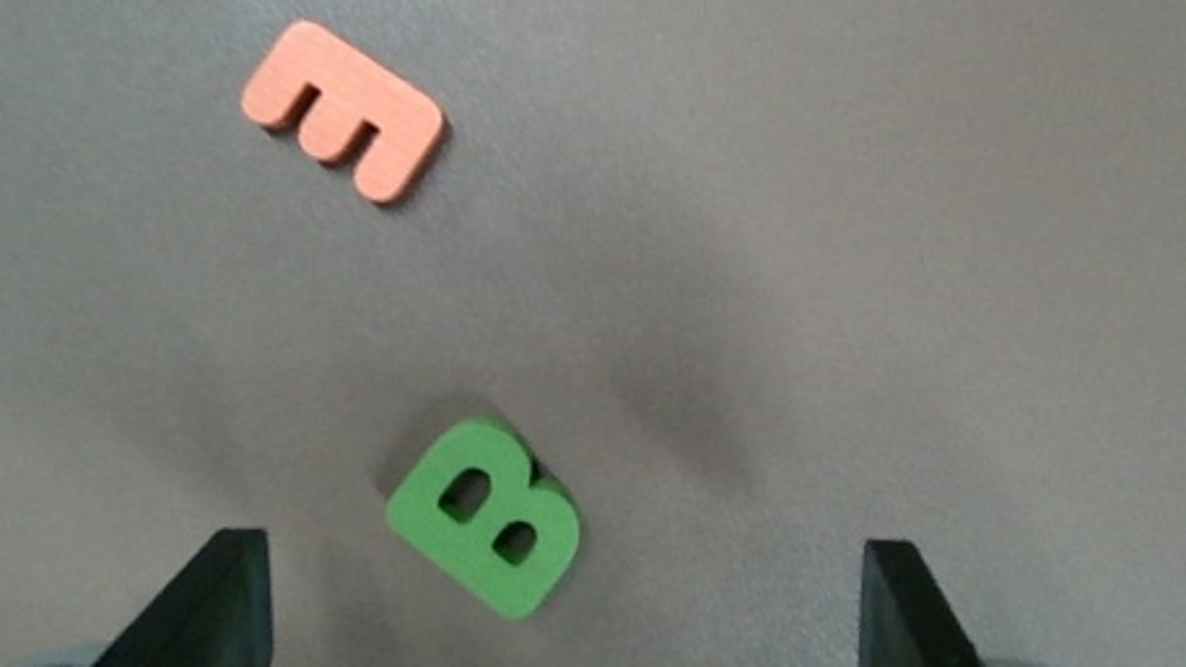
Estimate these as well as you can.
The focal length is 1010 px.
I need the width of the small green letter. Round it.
0.03 m
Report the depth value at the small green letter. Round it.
0.18 m
